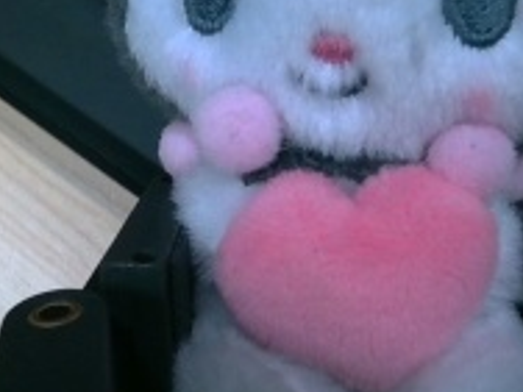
Question: Give an estimate of the distance between the small plush toy at (359, 135) and the pink heart at (354, 274).
(a) 1.2 inches (b) 0.7 inches (c) 2.1 inches
Answer: b

Question: What's the range from the camera to the pink heart at (354, 274)?
(a) 6.3 inches (b) 2.9 inches
Answer: b

Question: Less than 2 inches from the camera: is that where the small plush toy at (359, 135) is?
(a) No (b) Yes
Answer: a

Question: Could you tell me how far apart pixel (418, 23) and pixel (223, 12) really are?
(a) 4.5 inches (b) 2.1 inches (c) 0.9 inches (d) 0.4 inches
Answer: c

Question: How far does pixel (274, 48) sit from pixel (168, 359)?
(a) 1.7 inches (b) 3.1 inches
Answer: a

